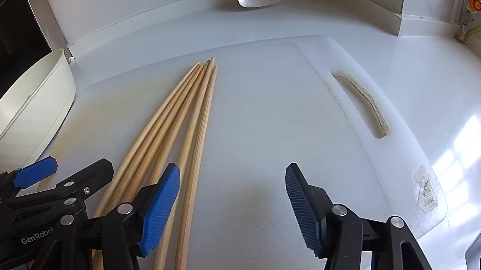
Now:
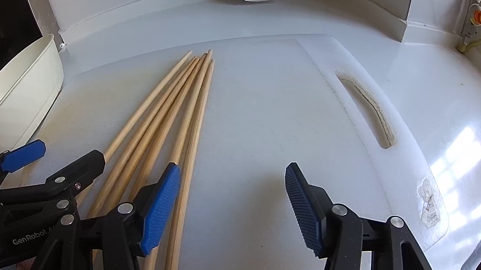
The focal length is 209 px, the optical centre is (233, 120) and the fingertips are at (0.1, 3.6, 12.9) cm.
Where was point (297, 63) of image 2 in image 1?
[294, 65]
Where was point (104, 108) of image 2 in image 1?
[117, 116]
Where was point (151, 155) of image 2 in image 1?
[161, 157]
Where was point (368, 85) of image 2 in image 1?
[364, 80]
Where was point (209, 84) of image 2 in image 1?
[213, 89]
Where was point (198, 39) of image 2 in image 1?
[203, 46]
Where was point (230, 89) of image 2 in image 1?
[232, 93]
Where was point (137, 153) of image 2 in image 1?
[148, 157]
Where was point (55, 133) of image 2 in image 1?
[72, 140]
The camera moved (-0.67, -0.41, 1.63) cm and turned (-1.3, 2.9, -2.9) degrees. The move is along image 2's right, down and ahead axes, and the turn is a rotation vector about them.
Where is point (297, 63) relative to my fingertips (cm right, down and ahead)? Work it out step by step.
Same point in image 1: (294, 65)
Lens distortion: small
Corrected for the turn = (294, 65) rotated by (1.3, -2.9, 2.9) degrees = (286, 64)
Shift in x = 286 - 297 = -11 px
Pixels from centre = 286 - 233 = 53 px
Depth = (focal length * move right - pixels from centre * move ahead) / shift = (209 * (-0.67) - 53 * 1.63) / (-11) = (-140.03 - 86.39) / (-11) = -226.42 / (-11) = 20.6 cm
Right of the camera ~ 6.7 cm
Down from the camera ~ -5.9 cm
From the fingertips = (right, down, depth) - fingertips = (6.7, -5.9, 20.6) - (0.1, 3.6, 12.9) = (6.6, -9.5, 7.7) cm
Between the fingers? no
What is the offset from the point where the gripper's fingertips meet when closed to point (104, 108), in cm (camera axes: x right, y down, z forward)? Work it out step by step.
Same point in image 1: (117, 116)
Lens distortion: too large to triangulate
Depth ~ 18.4 cm
Right of the camera ~ -13.1 cm
Down from the camera ~ -1.2 cm
From the fingertips = (right, down, depth) - fingertips = (-13.1, -1.2, 18.4) - (0.1, 3.6, 12.9) = (-13.2, -4.8, 5.5) cm
Between the fingers? no
